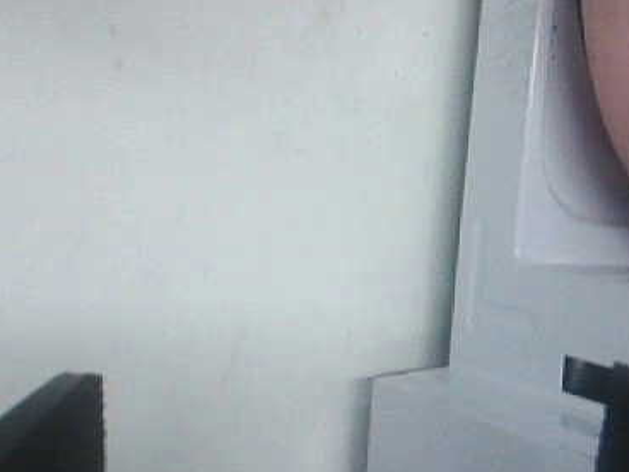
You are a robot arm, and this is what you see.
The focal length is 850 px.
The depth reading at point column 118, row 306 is 27.1 centimetres.
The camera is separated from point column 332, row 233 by 31.1 centimetres.
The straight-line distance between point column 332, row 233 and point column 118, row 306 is 8.2 centimetres.
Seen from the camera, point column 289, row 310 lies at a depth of 30.3 centimetres.
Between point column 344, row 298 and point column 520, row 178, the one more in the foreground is point column 520, row 178.
